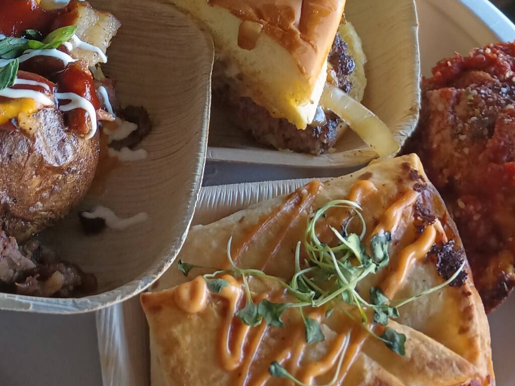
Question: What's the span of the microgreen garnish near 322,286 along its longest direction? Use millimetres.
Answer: 67 millimetres

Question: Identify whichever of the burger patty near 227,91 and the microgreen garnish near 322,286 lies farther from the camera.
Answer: the burger patty

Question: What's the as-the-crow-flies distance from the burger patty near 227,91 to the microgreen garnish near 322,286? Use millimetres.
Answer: 82 millimetres

